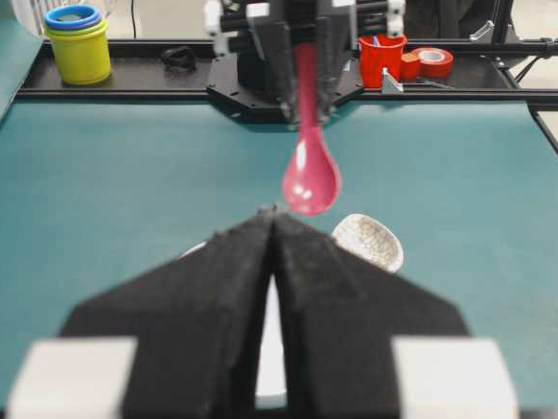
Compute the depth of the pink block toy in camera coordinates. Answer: No pink block toy in view, so I can't say.
Find the red container and give the pixel. Answer: <382, 60>
Compute the depth of the spot at <448, 289> in camera coordinates. Answer: I'd say 52.1 cm.
